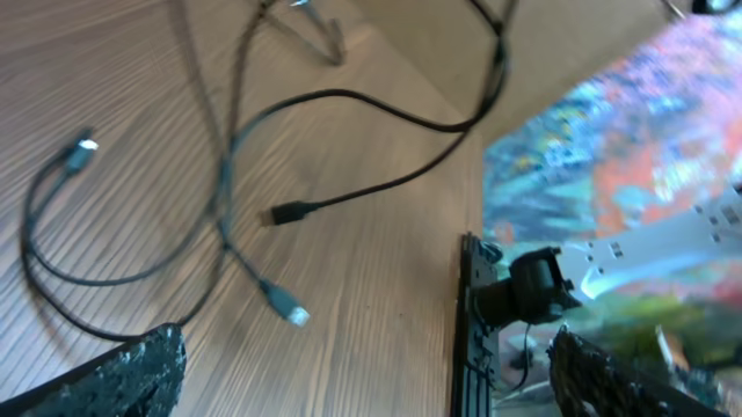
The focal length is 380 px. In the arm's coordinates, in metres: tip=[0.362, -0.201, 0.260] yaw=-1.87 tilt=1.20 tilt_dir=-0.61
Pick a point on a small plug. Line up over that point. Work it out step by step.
Small plug: at (284, 305)
Going straight down, the gripper lands: below the image
Offset right in the image: about 0.100 m
Offset up in the image: about 0.119 m
Image right, in the arm's axes = (cos(yaw), sin(yaw)) = (cos(-1.87), sin(-1.87)) = (-0.295, -0.956)
Image up, in the arm's axes = (-sin(yaw), cos(yaw)) = (0.956, -0.295)
Move = offset right * image right + offset up * image up = 0.100 * (-0.295, -0.956) + 0.119 * (0.956, -0.295) = (0.084, -0.131) m
Target = tip + move = (0.362, -0.201) + (0.084, -0.131) = (0.446, -0.332) m
Distance to move = sqrt(0.084^2 + (-0.131)^2) = 0.156 m
Already lined up (within 0.02 m)? 0.156 >= 0.02, so no
